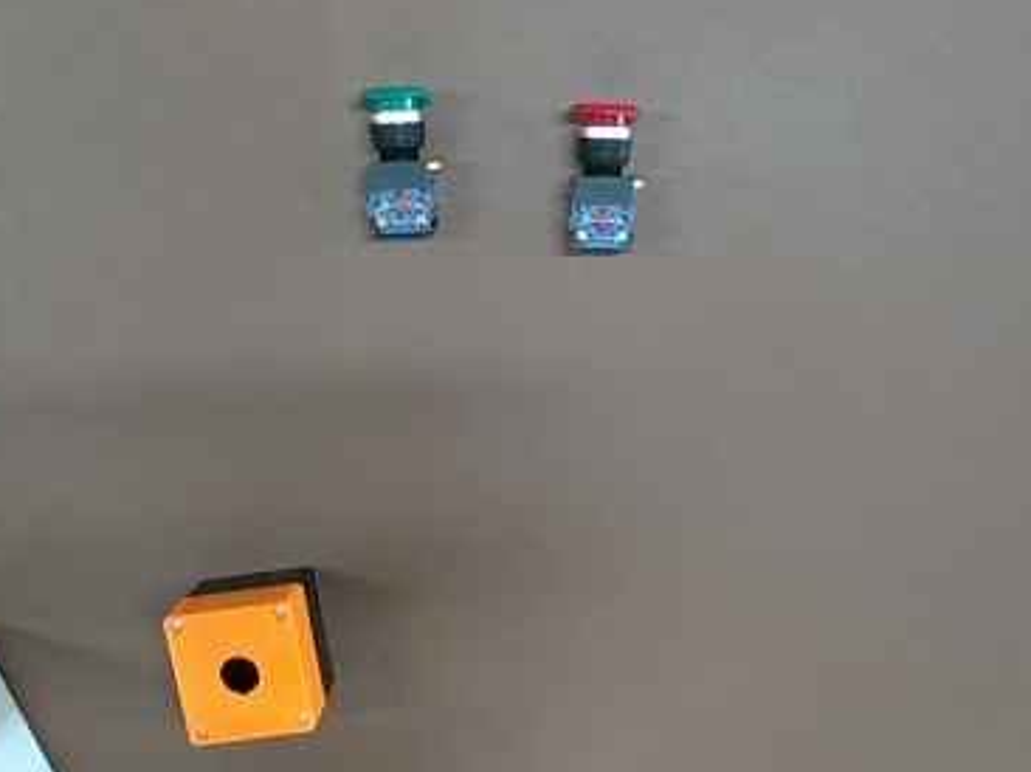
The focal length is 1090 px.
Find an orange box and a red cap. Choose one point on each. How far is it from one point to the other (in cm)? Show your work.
Orange box: pixel (249, 640), depth ≈ 59.6 cm
Red cap: pixel (592, 114), depth ≈ 57.5 cm
Gap across the image ≈ 33.9 cm
Depth gap = 59.6 - 57.5 = 2.1 cm
Total distance = √(gap across the image² + depth gap²) = √(33.9² + 2.1²) = 34.0 cm
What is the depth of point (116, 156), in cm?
60.2
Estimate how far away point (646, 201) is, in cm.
60.8
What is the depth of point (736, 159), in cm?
60.3
